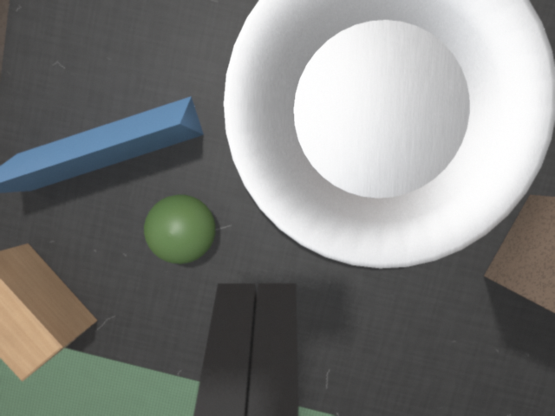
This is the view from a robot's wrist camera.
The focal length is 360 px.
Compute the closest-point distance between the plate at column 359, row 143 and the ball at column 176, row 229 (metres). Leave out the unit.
0.025
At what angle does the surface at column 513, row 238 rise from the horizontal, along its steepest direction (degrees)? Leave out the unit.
90
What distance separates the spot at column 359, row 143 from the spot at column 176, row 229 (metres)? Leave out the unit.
0.117
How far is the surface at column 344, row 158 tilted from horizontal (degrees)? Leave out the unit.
0
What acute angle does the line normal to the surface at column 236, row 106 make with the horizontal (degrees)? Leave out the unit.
69
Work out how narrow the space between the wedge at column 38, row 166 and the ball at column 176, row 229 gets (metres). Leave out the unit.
0.030
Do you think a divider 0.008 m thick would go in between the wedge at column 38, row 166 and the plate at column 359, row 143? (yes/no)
yes
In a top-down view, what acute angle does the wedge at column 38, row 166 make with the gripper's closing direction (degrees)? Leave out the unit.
17
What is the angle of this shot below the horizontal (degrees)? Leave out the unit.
84
